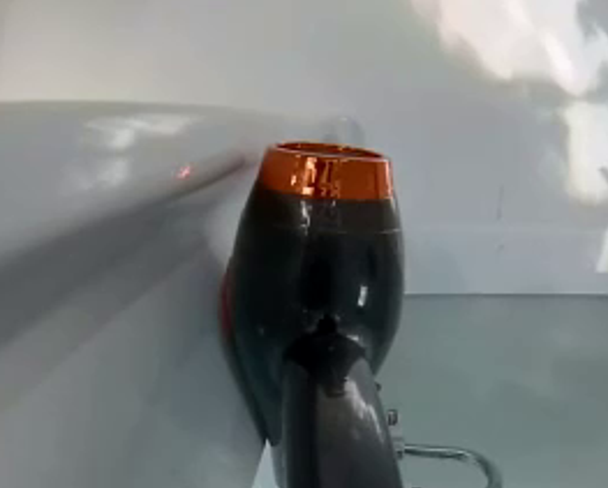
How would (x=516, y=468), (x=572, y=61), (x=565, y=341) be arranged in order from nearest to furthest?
(x=572, y=61) → (x=565, y=341) → (x=516, y=468)

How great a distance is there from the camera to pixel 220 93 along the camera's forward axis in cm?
48.5

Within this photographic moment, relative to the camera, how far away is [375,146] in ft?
1.539

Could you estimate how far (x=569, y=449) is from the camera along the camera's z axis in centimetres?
72.5

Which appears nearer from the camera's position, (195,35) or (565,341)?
(195,35)

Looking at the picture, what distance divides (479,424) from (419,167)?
70.6cm

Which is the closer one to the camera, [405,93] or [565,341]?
[405,93]

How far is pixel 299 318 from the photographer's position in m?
0.127

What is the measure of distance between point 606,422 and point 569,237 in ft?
2.343

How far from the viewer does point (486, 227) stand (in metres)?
0.467

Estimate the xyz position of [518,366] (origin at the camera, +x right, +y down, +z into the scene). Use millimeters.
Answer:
(514, 271, 700)

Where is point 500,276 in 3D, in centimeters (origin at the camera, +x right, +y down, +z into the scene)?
(29.4, 3.7, 47.9)

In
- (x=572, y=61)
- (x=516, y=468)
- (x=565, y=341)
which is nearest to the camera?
(x=572, y=61)

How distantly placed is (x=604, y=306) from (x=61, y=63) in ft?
3.707

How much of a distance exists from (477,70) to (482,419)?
2.593ft

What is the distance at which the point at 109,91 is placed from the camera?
0.506 meters

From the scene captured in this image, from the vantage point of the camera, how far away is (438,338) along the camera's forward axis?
72.0 cm

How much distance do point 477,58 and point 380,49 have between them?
0.405 ft

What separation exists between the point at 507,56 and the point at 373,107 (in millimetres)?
189

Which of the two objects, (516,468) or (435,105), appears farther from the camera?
(516,468)

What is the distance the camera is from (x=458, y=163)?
17.88 inches

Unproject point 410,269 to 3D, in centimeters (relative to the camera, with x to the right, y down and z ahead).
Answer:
(15.7, 3.4, 50.4)

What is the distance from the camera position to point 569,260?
1.477 feet
